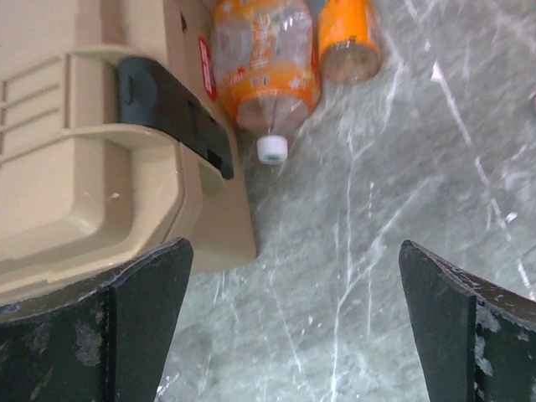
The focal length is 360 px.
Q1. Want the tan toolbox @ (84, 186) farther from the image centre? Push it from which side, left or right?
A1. Right.

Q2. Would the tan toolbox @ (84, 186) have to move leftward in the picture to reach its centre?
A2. No.

